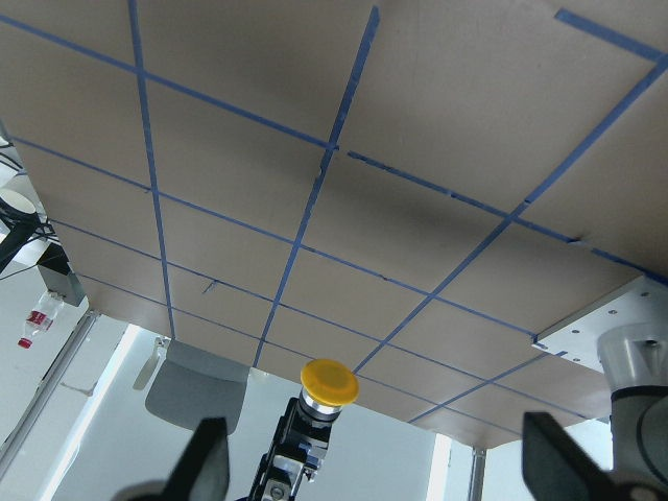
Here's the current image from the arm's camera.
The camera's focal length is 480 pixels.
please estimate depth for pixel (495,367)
Roughly 96.3 centimetres.
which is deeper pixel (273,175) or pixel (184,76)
That's pixel (273,175).
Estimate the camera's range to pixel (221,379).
It's 216.5 centimetres away.
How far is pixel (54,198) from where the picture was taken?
That's 87.3 centimetres.
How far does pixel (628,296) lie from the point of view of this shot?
Close to 64.7 centimetres.
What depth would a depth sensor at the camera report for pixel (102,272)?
The depth is 109.8 centimetres.
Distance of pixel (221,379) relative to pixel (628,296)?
Looks like 185.1 centimetres.
